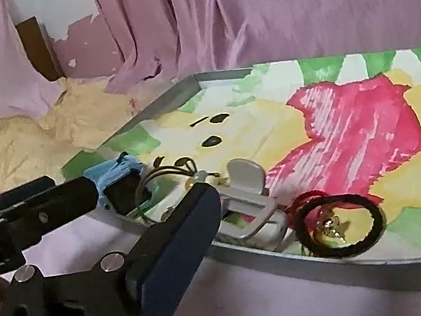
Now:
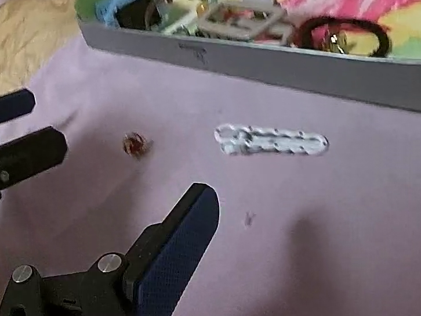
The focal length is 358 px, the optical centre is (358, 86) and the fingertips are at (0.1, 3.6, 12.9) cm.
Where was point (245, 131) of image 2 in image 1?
out of view
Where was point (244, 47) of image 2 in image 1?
[242, 251]
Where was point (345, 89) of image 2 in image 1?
[346, 282]
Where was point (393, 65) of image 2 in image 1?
[391, 266]
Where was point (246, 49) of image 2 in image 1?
[244, 252]
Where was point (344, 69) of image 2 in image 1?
[343, 271]
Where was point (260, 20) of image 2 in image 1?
[252, 222]
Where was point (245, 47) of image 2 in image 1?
[242, 251]
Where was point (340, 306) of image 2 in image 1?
out of view
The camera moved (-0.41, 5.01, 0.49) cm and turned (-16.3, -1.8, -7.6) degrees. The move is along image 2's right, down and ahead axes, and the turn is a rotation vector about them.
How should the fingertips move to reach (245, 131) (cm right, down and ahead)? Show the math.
Same point in image 1: out of view, so can't triangulate
Estimated depth ≈ 18.1 cm
Right of the camera ≈ -6.0 cm
Down from the camera ≈ 2.3 cm
From the fingertips = (right, down, depth) − fingertips = (-6.0, 2.3, 18.1) − (0.1, 3.6, 12.9) = (-6.1, -1.3, 5.2) cm
Between the fingers? no
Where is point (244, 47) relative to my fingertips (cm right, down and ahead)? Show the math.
Same point in image 1: (242, 251)
Lens distortion: too large to triangulate
Estimated depth ≈ 18.7 cm
Right of the camera ≈ -6.2 cm
Down from the camera ≈ -2.1 cm
From the fingertips = (right, down, depth) − fingertips = (-6.2, -2.1, 18.7) − (0.1, 3.6, 12.9) = (-6.3, -5.7, 5.8) cm
Between the fingers? no
